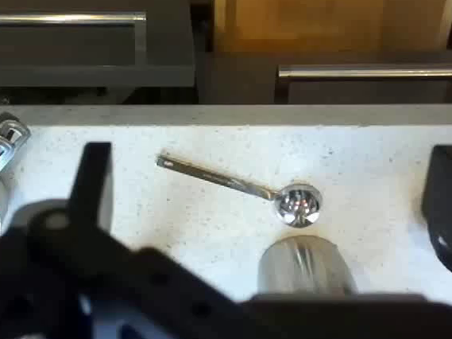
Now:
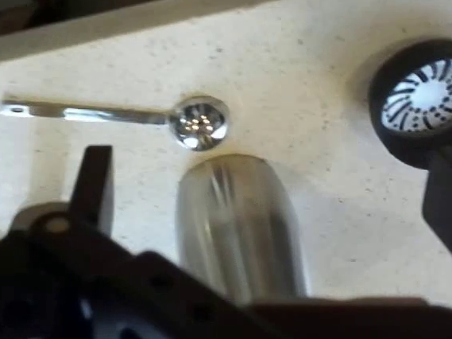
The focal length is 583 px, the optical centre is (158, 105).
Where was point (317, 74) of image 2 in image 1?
[396, 186]
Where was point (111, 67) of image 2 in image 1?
[248, 147]
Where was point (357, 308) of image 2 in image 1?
on the gripper
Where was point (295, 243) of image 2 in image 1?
hidden
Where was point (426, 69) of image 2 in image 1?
out of view
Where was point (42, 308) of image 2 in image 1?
on the gripper
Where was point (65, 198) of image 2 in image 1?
[170, 242]
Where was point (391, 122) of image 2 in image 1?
hidden
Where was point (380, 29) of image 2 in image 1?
hidden
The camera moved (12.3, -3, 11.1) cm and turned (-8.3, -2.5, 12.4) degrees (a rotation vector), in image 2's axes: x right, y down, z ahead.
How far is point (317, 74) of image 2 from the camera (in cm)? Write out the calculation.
Match in image 1: (396, 186)
Lens distortion: small
With the camera's turn undone = (396, 186) rotated by (8.3, 2.5, -12.4) degrees = (428, 46)
Shift in x = 428 - 317 = 111 px
Pixels from centre = 428 - 158 = 270 px
Depth = (focal length * move right - pixels from centre * move ahead) / shift = (583 * 12.3 - 270 * 11.1) / 111 = (7170.9 - 2997) / 111 = 4173.9 / 111 = 37.6 cm
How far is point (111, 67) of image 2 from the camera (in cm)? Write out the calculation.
Match in image 1: (248, 147)
Lens distortion: small
With the camera's turn undone = (248, 147) rotated by (8.3, 2.5, -12.4) degrees = (272, 40)
Shift in x = 272 - 111 = 161 px
Pixels from centre = 272 - 158 = 114 px
Depth = (focal length * move right - pixels from centre * move ahead) / shift = (583 * 12.3 - 114 * 11.1) / 161 = (7170.9 - 1265.4) / 161 = 5905.5 / 161 = 36.7 cm
